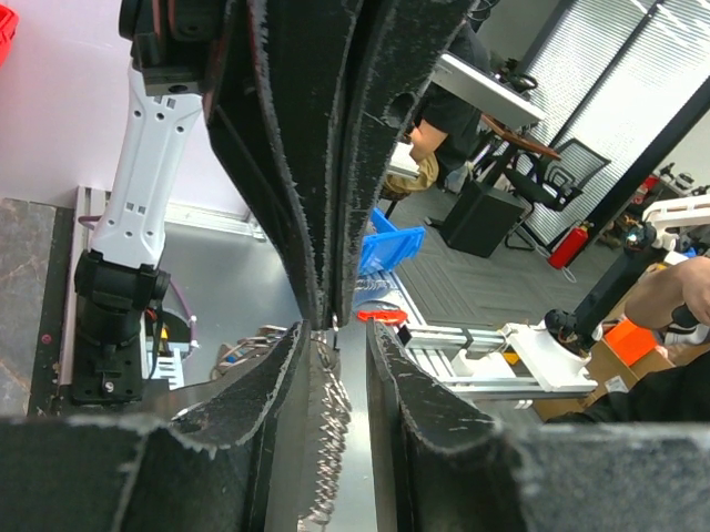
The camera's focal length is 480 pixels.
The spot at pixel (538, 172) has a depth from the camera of 3.984 metres.
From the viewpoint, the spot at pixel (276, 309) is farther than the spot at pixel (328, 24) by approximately 0.649 metres.
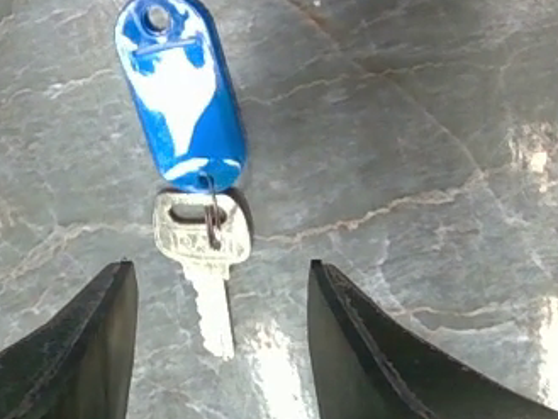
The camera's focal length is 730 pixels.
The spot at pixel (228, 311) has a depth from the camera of 0.194 metres.
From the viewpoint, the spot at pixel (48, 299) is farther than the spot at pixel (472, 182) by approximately 0.036 metres.
